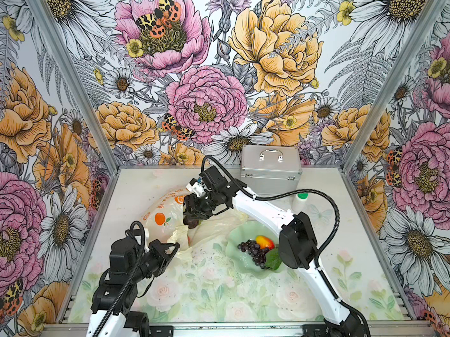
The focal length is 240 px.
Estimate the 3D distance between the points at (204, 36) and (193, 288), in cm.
87.6
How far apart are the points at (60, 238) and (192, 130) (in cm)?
67.8
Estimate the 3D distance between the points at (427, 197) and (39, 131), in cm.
126.4
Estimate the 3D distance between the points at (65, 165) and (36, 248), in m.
0.306
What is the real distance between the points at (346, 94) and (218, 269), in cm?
87.2
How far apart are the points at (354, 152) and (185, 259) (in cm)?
97.4
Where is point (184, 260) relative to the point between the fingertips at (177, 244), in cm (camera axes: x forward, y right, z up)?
-2.0, 2.4, -4.5
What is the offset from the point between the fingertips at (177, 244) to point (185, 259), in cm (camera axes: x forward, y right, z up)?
-2.9, 2.9, -3.8
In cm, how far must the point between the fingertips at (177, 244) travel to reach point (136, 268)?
16.5
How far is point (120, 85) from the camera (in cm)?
96.0
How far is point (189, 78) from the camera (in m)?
0.948
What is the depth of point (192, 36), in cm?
83.8
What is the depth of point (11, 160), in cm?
66.0
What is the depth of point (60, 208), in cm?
86.7
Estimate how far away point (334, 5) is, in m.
0.777
